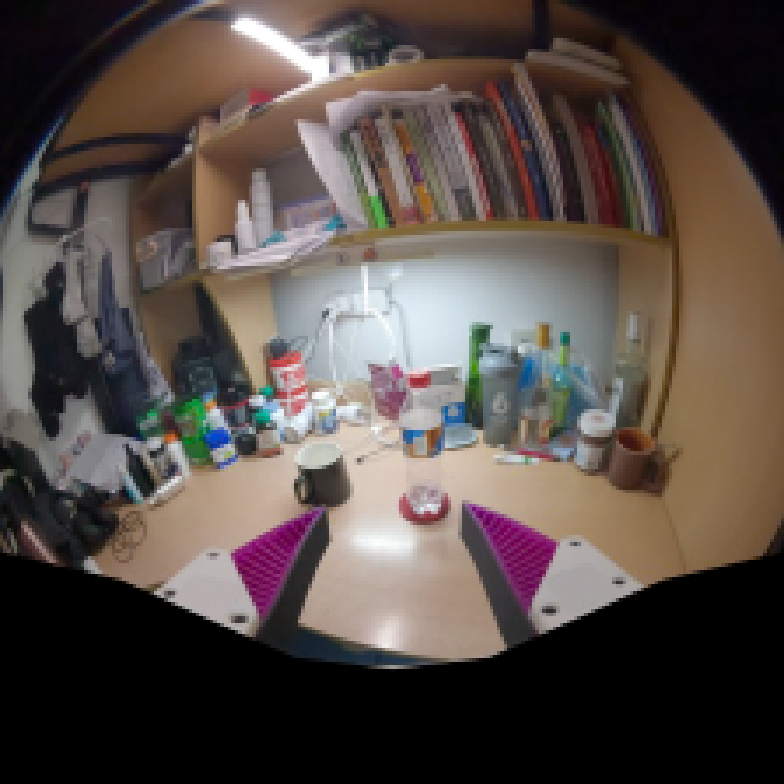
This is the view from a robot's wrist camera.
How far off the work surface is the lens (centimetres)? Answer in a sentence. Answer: The camera is at 41.1 cm.
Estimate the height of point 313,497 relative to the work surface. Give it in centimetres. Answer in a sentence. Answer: It's 2.3 cm up.
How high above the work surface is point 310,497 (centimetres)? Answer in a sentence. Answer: Its height is 2.8 cm.
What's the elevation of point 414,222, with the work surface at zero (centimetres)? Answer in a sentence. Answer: Its height is 48.7 cm.
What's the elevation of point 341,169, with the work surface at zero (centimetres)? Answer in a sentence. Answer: It's 62.9 cm up.
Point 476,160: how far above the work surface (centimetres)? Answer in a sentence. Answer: It's 60.1 cm up.
